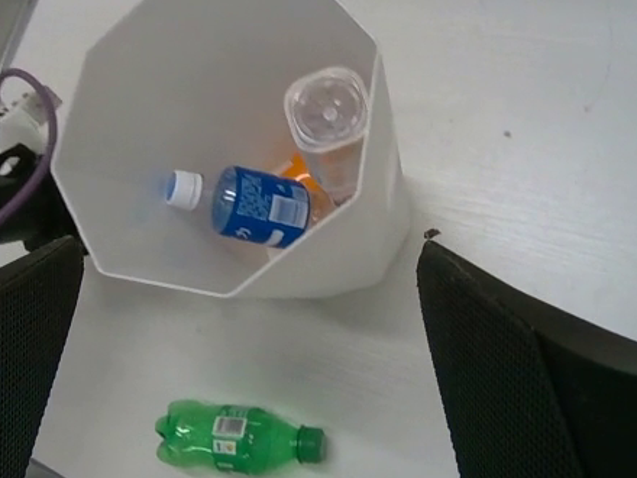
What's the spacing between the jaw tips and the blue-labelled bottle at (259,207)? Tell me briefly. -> 0.317 metres in a straight line.
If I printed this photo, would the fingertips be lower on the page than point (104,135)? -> Yes.
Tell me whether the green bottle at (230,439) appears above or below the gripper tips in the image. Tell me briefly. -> In the image, the green bottle at (230,439) is below the gripper tips.
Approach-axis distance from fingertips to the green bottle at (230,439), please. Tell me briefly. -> Estimated 0.063 metres.
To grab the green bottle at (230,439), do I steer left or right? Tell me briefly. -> Left!
